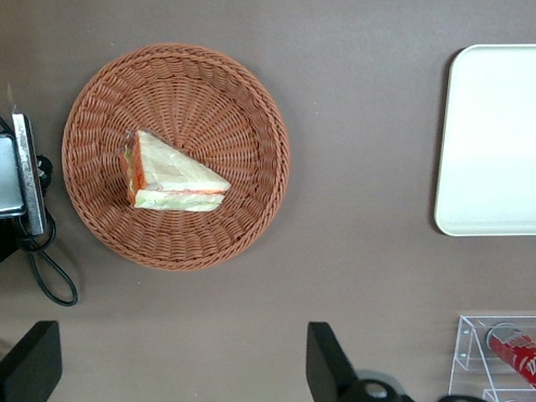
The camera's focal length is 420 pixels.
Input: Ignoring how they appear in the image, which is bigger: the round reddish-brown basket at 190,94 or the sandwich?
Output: The round reddish-brown basket.
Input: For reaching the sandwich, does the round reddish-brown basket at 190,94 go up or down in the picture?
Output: Down.
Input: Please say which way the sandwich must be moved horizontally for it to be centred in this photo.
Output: Right.
